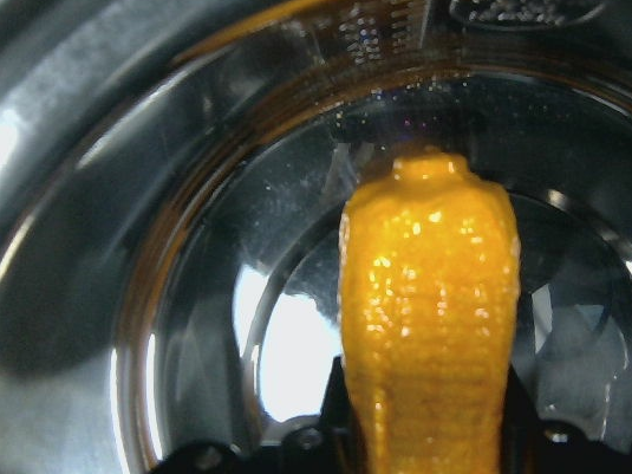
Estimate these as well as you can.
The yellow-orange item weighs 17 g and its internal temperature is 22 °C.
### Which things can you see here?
A yellow-orange corn-like object, a clear round glass piece, and dark gripper parts

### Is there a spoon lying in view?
No, there isn't.

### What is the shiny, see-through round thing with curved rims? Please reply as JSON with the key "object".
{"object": "glass dish or lid"}

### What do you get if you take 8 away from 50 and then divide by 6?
You get 7, because 50 minus 8 is 42 and 42 divided by 6 is 7.

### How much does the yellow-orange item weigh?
17 g

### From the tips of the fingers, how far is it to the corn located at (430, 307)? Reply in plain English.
approx 0.049 metres

